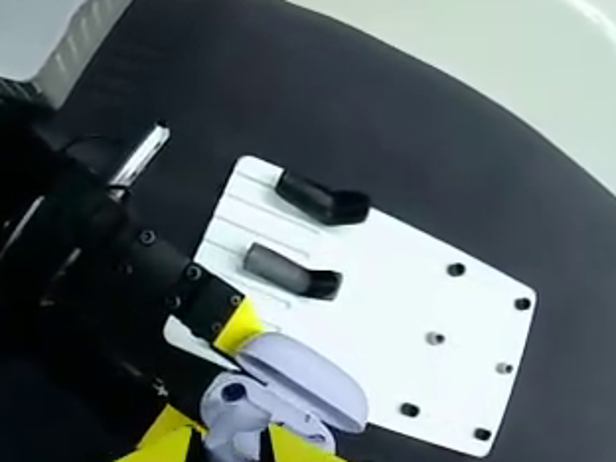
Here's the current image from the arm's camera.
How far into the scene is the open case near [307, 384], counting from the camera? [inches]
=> roughly 4.8 inches
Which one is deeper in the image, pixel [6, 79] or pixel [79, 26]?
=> pixel [79, 26]
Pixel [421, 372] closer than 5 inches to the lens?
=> no
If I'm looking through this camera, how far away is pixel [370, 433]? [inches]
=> roughly 11.7 inches
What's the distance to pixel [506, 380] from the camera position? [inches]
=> roughly 12.9 inches
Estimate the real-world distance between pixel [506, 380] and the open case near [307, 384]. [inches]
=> roughly 11.3 inches
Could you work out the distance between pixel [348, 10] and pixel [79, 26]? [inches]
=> roughly 10.4 inches
